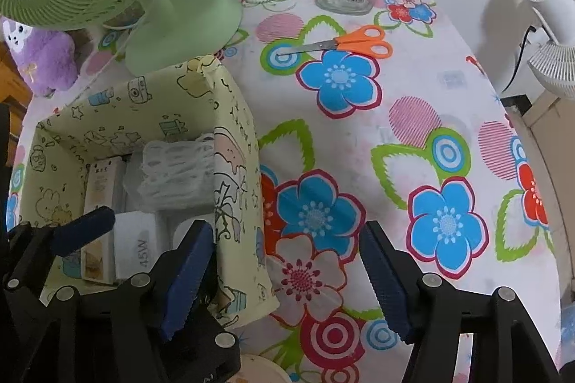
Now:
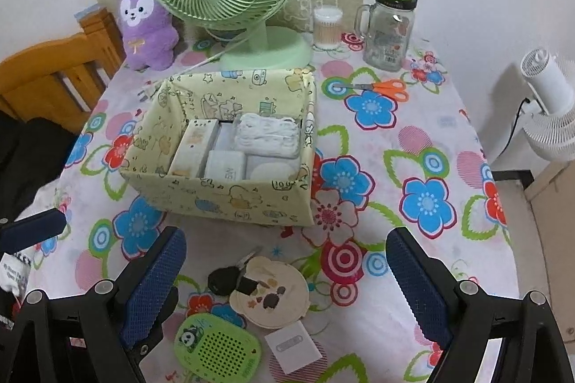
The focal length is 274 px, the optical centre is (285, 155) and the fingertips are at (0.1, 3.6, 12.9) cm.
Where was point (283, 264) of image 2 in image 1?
[250, 358]
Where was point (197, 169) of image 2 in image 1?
[107, 250]
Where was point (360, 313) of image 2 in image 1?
out of view
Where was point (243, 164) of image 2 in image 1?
[160, 227]
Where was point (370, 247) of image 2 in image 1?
[369, 314]
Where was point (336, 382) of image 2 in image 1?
out of view
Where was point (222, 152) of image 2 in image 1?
[129, 215]
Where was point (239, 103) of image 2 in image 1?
[133, 131]
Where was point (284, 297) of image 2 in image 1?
out of view
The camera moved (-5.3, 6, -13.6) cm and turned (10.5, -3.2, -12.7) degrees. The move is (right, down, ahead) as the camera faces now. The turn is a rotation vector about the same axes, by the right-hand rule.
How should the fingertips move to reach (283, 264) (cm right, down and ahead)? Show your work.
In image 1: (250, 358)
Lens distortion: too large to triangulate
Depth by eye ≈ 27.3 cm
Right of the camera ≈ -0.2 cm
Down from the camera ≈ 11.5 cm
From the fingertips = (right, down, depth) − fingertips = (-0.2, 11.5, 27.3) − (0.1, 3.6, 12.9) = (-0.3, 7.9, 14.4) cm
Would closing now pinch that exact spot? no
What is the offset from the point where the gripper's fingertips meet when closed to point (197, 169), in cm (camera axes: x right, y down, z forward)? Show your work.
In image 1: (107, 250)
Lens distortion: too large to triangulate
Depth by eye ≈ 32.3 cm
Right of the camera ≈ -10.7 cm
Down from the camera ≈ 1.7 cm
From the fingertips = (right, down, depth) − fingertips = (-10.7, 1.7, 32.3) − (0.1, 3.6, 12.9) = (-10.8, -1.9, 19.4) cm
Would closing now pinch that exact spot? no
